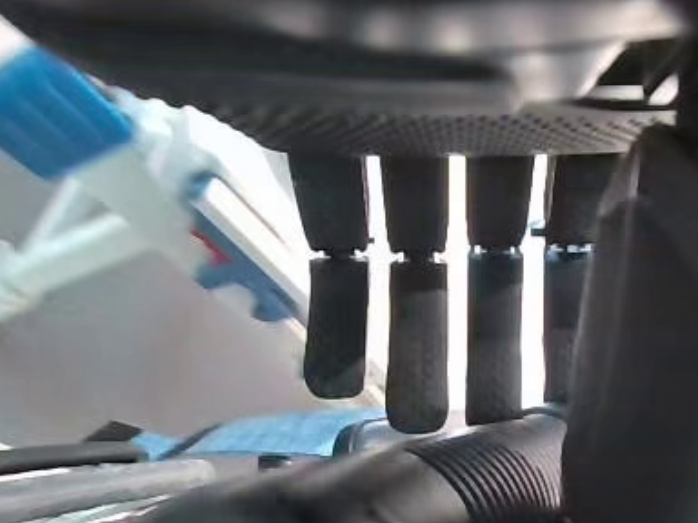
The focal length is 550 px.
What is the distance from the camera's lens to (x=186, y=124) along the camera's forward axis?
51.3cm

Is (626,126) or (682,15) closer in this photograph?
(682,15)

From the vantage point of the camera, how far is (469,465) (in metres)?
0.08

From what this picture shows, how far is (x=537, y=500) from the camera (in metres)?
0.08

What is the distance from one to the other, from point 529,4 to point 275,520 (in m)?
0.06

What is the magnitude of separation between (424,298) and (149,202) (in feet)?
1.45

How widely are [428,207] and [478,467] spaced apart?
8.1cm

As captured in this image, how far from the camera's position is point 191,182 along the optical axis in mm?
530

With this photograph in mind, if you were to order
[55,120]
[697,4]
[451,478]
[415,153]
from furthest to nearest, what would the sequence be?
[55,120] > [415,153] > [451,478] > [697,4]

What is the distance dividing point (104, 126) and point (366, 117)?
0.46 m

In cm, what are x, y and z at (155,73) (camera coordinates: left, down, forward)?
(1.9, -1.8, 6.3)

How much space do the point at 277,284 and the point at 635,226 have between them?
1.773ft

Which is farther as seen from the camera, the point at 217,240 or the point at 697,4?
the point at 217,240

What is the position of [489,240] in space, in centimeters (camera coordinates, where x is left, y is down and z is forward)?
(-3.8, -0.6, 14.7)

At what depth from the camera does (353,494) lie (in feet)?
0.21

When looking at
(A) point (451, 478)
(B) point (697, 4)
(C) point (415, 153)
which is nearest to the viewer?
(B) point (697, 4)

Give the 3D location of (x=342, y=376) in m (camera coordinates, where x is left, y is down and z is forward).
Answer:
(0.002, 0.032, 0.153)

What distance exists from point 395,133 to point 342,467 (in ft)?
0.17

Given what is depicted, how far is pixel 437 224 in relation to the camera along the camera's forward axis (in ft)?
0.49

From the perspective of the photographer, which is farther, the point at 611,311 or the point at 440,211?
the point at 440,211

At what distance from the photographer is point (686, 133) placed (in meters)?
0.06

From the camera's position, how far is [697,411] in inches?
2.09

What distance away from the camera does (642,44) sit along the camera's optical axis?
0.07 metres
